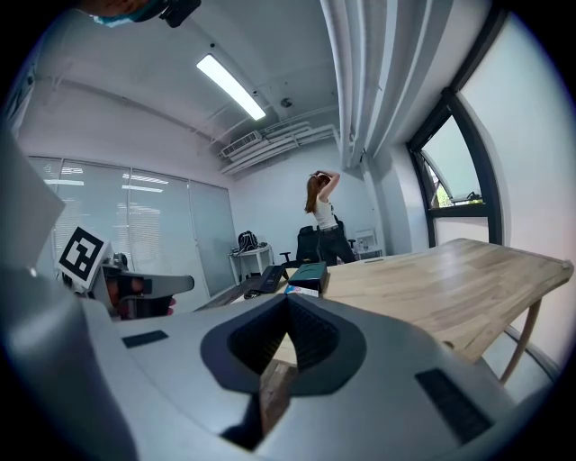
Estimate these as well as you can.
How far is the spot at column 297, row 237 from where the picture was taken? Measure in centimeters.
287.7 centimeters, roughly.
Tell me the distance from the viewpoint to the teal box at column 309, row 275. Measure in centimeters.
It's roughly 61.6 centimeters from the lens.
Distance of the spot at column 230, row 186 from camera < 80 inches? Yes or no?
no
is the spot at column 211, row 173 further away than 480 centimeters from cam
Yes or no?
no
